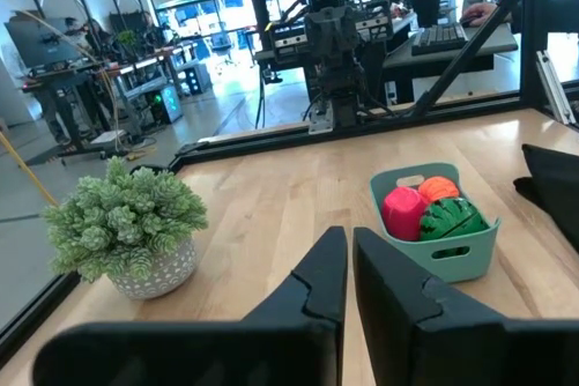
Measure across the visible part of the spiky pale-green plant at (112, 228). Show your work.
Physical size: about 14.0 cm
Opposite edges: (61, 273), (173, 177)
Size in pixels = sqrt((173 - 61)^2 + (273 - 177)^2) = 148 px
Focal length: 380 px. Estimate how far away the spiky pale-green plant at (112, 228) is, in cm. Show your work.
Distance = focal length * physical size / size in pixels = 380 * 14.0 / 148 = 35.9 cm
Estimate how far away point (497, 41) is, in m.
1.006
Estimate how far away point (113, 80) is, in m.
4.147
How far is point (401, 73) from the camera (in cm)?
112.2
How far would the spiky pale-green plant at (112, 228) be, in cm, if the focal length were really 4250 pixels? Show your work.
Distance = focal length * physical size / size in pixels = 4250 * 14.0 / 148 = 402.0 cm
